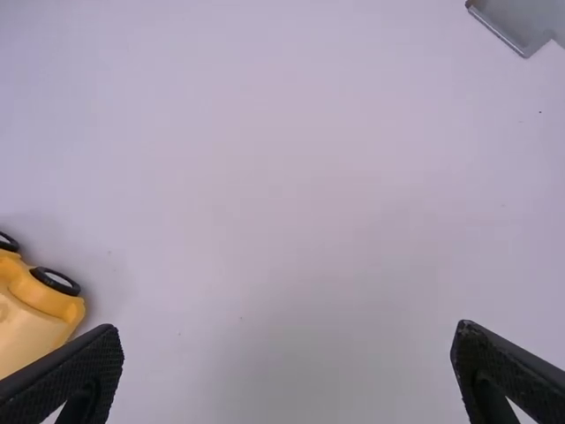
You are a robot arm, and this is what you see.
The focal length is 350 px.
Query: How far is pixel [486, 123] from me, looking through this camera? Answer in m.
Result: 0.242
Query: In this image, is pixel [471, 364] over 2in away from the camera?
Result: yep
